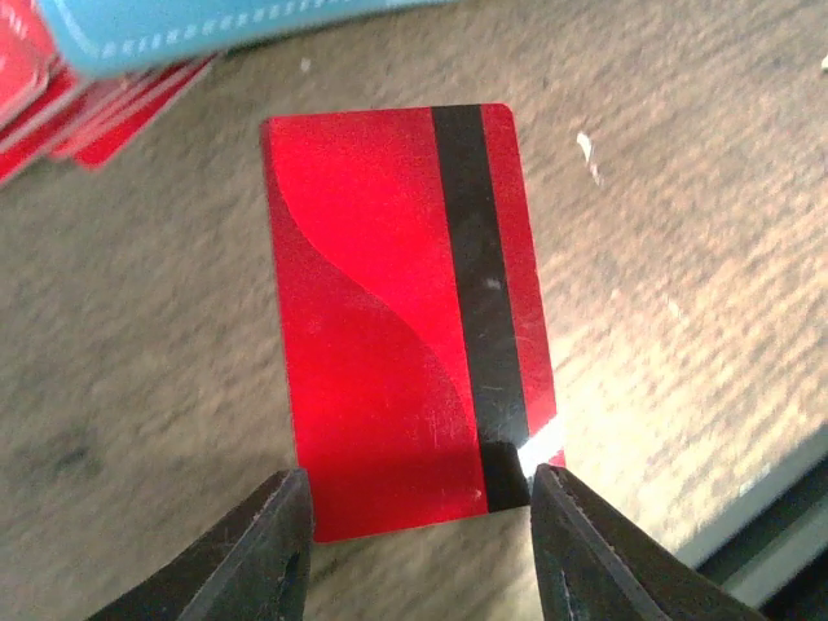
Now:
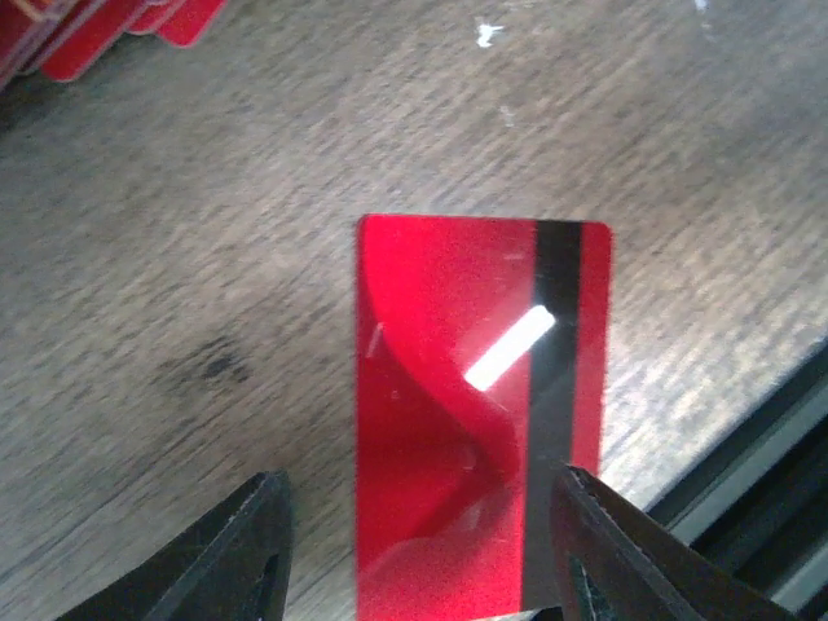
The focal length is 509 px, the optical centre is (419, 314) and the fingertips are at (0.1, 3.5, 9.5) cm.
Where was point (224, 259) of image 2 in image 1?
[96, 354]
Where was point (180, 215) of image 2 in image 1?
[62, 310]
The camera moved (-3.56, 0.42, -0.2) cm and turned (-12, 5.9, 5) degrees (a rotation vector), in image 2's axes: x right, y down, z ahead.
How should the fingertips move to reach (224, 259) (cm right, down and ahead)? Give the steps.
Match in image 1: (96, 354)
Lens distortion: small
Without the rotation = (96, 354) rotated by (12, -5.9, -5) degrees = (18, 279)
Disparity in x = 18 - 224 = -206 px
Pixels from centre = 18 - 419 = -401 px
Depth = (focal length * move right - pixels from centre * move ahead) / disparity = (509 * (-3.56) - (-401) * (-0.2)) / (-206) = (-1812.04 - 80.2) / (-206) = -1892.24 / (-206) = 9.2 cm
Right of the camera = (x - centre x) * depth / focal length = (224 - 419) * 9.2 / 509 = -3.5 cm
Down from the camera = (y - centre y) * depth / focal length = (259 - 314) * 9.2 / 509 = -1.0 cm
From the fingertips = (right, down, depth) - fingertips = (-3.5, -1.0, 9.2) - (0.1, 3.5, 9.5) = (-3.6, -4.5, -0.3) cm
Between the fingers? no
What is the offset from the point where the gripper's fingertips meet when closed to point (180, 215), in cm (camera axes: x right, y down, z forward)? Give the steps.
Match in image 1: (62, 310)
Lens distortion: small
Without the rotation = (62, 310) rotated by (12, -5.9, -5) degrees = (-34, 234)
Disparity in x = -34 - 180 = -214 px
Pixels from centre = -34 - 419 = -453 px
Depth = (focal length * move right - pixels from centre * move ahead) / disparity = (509 * (-3.56) - (-453) * (-0.2)) / (-214) = (-1812.04 - 90.6) / (-214) = -1902.64 / (-214) = 8.9 cm
Right of the camera = (x - centre x) * depth / focal length = (180 - 419) * 8.9 / 509 = -4.2 cm
Down from the camera = (y - centre y) * depth / focal length = (215 - 314) * 8.9 / 509 = -1.7 cm
From the fingertips = (right, down, depth) - fingertips = (-4.2, -1.7, 8.9) - (0.1, 3.5, 9.5) = (-4.3, -5.2, -0.6) cm
Between the fingers? no
